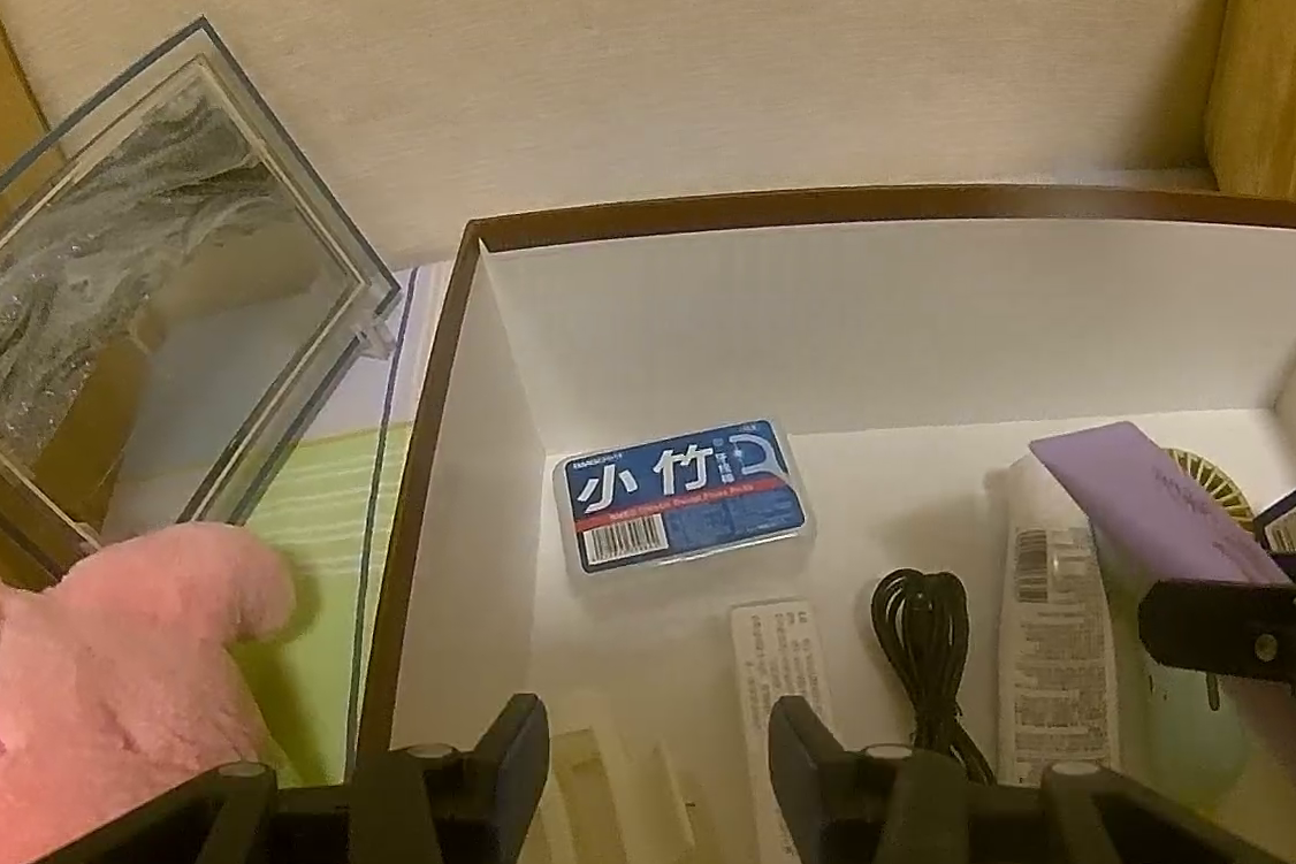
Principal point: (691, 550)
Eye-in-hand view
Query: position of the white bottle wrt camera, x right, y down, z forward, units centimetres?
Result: (13.3, 4.1, 26.3)
